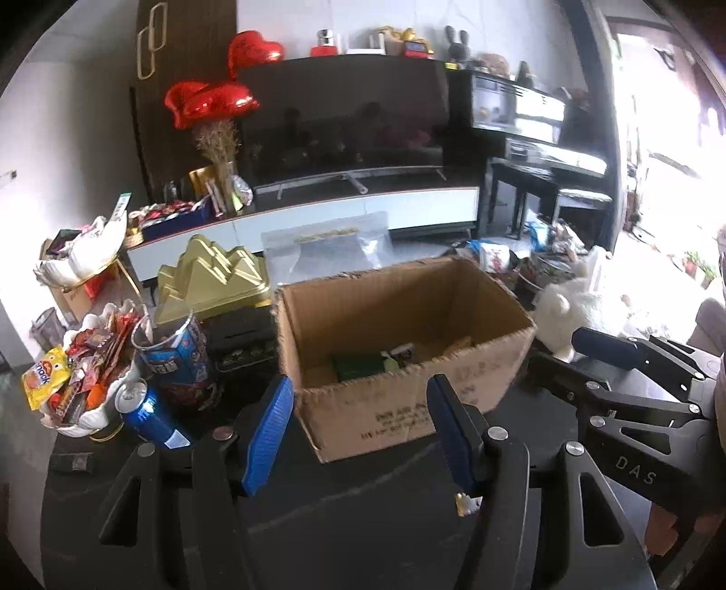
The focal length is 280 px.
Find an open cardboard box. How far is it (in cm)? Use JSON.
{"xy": [399, 308], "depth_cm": 35.9}
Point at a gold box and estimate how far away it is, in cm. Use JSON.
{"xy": [213, 281], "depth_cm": 37.5}
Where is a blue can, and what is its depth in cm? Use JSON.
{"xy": [145, 412], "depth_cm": 22.5}
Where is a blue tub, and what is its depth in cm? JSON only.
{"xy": [176, 353], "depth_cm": 27.5}
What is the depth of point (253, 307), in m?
0.395
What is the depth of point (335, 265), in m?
0.444
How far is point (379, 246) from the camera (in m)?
0.450
